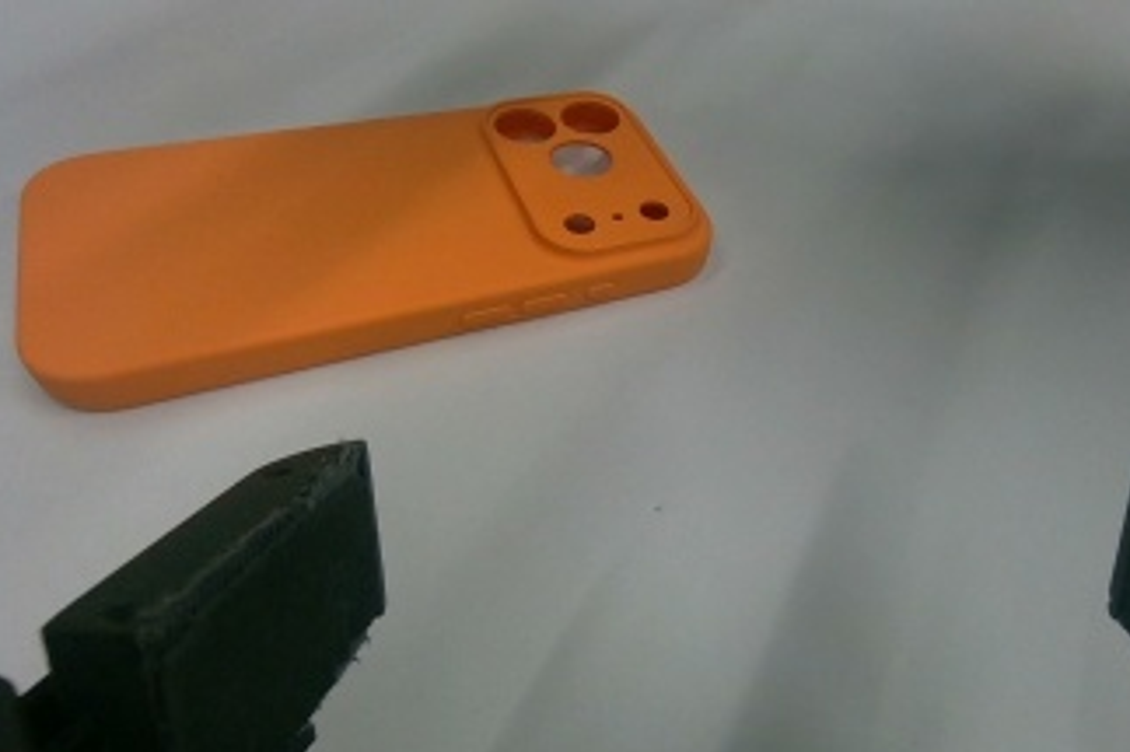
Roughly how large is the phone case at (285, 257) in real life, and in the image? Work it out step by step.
Actual size ≈ 15.0 cm
Endpoints: (18, 292), (698, 204)
Size in pixels = √((698 - 18)² + (292 - 204)²) = 686 px
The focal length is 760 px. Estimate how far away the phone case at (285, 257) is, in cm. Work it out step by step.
Depth = focal length · actual size / size in pixels = 760 · 15.0 / 686 = 16.6 cm
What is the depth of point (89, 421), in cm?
15.1
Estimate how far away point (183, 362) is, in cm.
14.9
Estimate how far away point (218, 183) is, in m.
0.180
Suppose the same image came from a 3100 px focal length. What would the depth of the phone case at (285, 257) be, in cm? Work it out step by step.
Depth = focal length · actual size / size in pixels = 3100 · 15.0 / 686 = 67.8 cm
